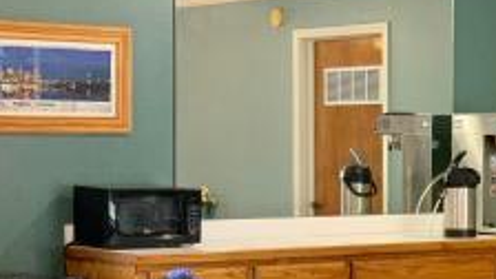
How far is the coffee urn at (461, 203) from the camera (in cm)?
740.6
